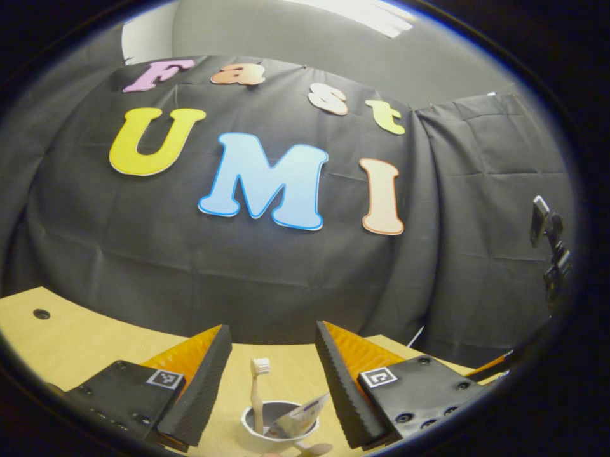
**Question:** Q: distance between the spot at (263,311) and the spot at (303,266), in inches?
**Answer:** 8.8 inches

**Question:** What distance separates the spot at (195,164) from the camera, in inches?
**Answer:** 23.6 inches

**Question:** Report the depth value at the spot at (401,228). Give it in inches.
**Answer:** 33.8 inches

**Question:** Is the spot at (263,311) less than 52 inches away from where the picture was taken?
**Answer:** yes

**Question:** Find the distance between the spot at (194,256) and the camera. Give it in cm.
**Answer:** 56.2 centimeters

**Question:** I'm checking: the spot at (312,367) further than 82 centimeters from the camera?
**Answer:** no

